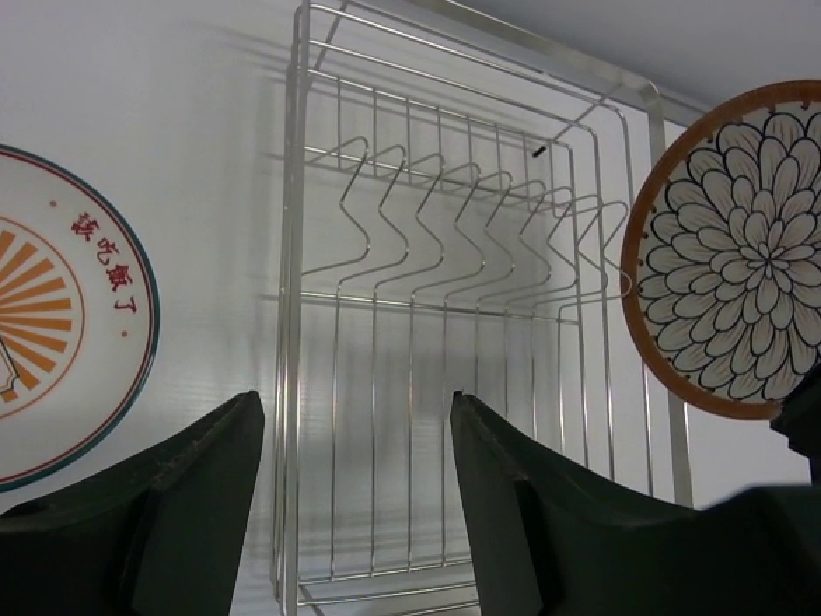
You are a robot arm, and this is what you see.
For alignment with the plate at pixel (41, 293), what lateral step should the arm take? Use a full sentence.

The arm's lateral step to align the jaws with the plate at pixel (41, 293) is 19.3 centimeters left.

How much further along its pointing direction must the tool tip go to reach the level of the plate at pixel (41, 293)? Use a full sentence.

The approach depth from the fingertips to the plate at pixel (41, 293) is about 14.9 centimeters.

